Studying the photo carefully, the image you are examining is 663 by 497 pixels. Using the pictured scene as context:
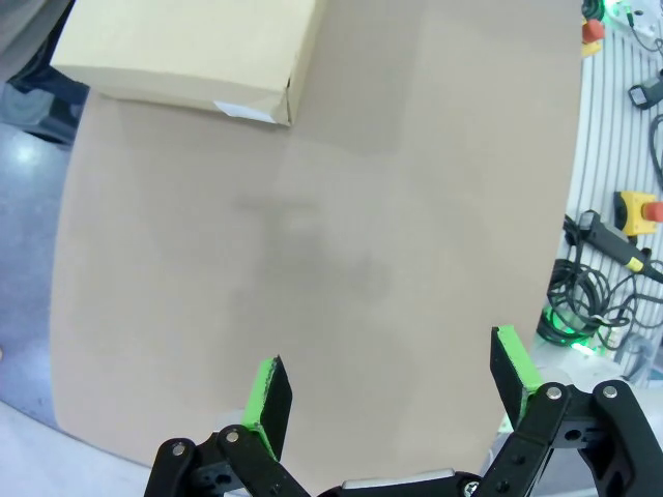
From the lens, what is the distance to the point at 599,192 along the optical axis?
55.9 cm

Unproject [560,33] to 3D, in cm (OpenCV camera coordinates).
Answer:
(31.3, -30.7, 38.9)

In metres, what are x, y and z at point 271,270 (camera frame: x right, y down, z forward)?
(-0.066, 0.016, 0.390)

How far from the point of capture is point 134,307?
381mm

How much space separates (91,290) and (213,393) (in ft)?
0.618

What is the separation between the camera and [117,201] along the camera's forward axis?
0.367 meters

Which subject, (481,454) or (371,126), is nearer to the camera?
(371,126)

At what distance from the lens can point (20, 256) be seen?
1.232 metres

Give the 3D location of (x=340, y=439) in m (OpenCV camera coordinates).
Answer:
(0.007, 0.225, 0.421)

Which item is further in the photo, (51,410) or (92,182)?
(51,410)

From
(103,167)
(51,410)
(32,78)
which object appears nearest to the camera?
(103,167)

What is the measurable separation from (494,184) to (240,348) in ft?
1.119

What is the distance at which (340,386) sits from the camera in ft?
1.354

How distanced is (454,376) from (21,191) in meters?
1.735

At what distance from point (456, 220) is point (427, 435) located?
0.889 feet

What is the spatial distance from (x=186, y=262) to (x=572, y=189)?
0.605 meters

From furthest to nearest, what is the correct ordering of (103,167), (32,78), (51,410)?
(51,410) > (32,78) > (103,167)

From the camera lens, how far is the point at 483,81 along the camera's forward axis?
0.387 m

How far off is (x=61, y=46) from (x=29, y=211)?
1452 mm

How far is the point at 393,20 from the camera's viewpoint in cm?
37.0

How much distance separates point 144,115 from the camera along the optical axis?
359mm

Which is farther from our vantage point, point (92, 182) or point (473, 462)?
point (473, 462)

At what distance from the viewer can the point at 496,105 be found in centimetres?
39.2
